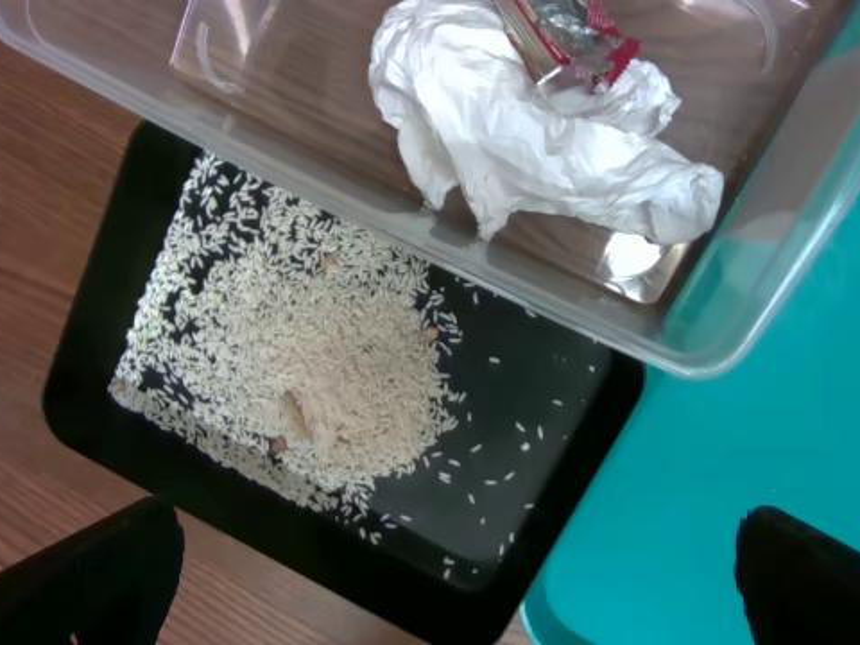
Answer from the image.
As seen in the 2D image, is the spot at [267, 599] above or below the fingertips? The spot at [267, 599] appears below the fingertips in the 2D image.
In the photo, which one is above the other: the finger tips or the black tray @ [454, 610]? In the photo, the finger tips are above the black tray @ [454, 610].
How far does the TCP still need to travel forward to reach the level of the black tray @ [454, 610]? Around 14.8 cm to go.
